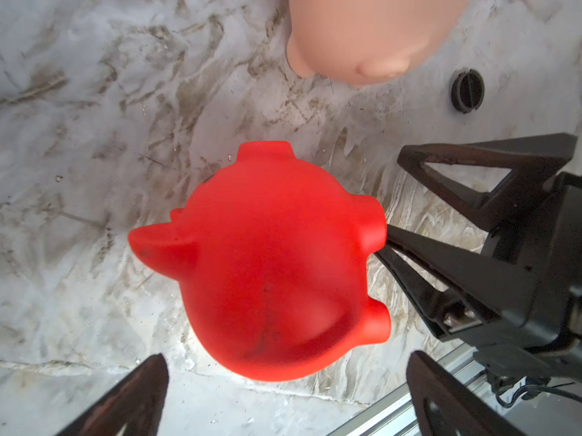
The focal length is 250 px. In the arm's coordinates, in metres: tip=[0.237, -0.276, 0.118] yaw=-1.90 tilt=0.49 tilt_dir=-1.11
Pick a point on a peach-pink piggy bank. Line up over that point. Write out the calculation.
Peach-pink piggy bank: pixel (359, 41)
Going straight down, the gripper lands at: (286, 361)
Offset right in the picture: about 0.051 m
Offset up in the picture: about 0.134 m
Picture right, in the arm's axes = (cos(yaw), sin(yaw)) = (cos(-1.90), sin(-1.90)) = (-0.323, -0.946)
Picture up, in the arm's axes = (-sin(yaw), cos(yaw)) = (0.946, -0.323)
Move = offset right * picture right + offset up * picture up = 0.051 * (-0.323, -0.946) + 0.134 * (0.946, -0.323) = (0.110, -0.092) m
Target = tip + move = (0.237, -0.276) + (0.110, -0.092) = (0.347, -0.368) m
Distance to move = sqrt(0.110^2 + (-0.092)^2) = 0.143 m
Lined up already (within 0.02 m)? 0.143 >= 0.02, so no
